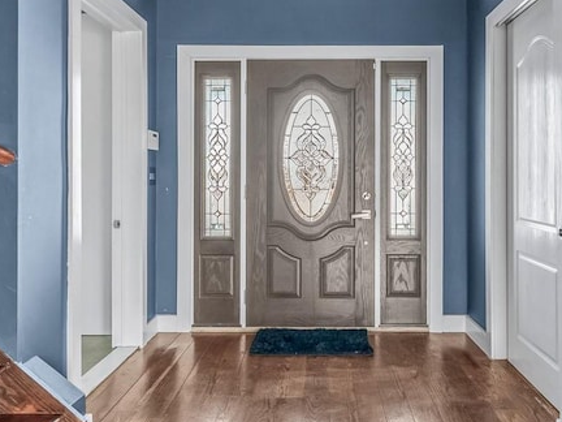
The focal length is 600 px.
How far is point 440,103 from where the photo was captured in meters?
4.24

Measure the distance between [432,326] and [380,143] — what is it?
1.36 meters

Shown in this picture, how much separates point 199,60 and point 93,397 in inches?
95.2

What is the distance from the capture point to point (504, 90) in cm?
357

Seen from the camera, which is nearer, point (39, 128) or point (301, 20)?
point (39, 128)

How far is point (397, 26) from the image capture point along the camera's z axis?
4253mm

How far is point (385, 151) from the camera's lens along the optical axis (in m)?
4.33

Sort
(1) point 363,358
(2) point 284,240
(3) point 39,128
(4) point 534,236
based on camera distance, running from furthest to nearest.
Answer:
1. (2) point 284,240
2. (1) point 363,358
3. (4) point 534,236
4. (3) point 39,128

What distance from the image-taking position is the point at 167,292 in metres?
4.42

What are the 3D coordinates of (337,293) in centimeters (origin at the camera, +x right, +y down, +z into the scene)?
(41, 60, 440)

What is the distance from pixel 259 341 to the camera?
13.3 feet

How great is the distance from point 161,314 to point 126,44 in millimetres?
1891

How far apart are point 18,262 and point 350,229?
2497mm

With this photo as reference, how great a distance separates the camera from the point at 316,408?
2.91 metres

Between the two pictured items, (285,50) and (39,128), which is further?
(285,50)

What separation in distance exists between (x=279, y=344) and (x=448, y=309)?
4.17 ft

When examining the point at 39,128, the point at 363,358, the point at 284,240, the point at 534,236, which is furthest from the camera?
the point at 284,240

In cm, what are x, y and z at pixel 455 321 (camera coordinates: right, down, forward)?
(126, 79, 432)

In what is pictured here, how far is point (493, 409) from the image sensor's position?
287 cm

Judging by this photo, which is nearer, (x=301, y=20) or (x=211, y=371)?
(x=211, y=371)

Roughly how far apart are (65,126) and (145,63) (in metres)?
1.38

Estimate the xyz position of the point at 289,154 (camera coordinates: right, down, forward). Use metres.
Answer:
(0.06, -0.41, 4.37)

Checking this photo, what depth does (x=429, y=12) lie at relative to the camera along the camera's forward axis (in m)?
4.24
